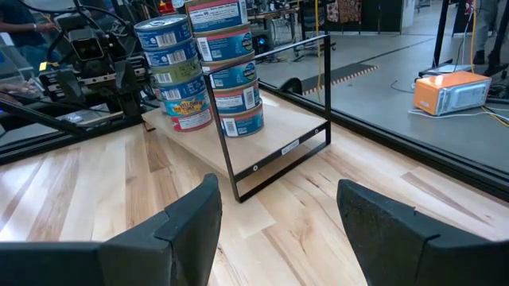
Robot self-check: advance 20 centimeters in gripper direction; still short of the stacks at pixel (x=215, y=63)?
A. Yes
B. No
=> A.
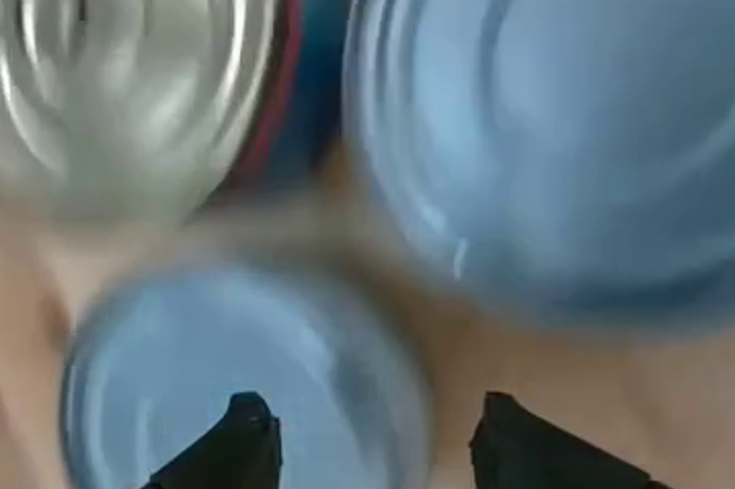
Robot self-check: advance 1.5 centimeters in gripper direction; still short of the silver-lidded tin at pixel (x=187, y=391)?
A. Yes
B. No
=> A.
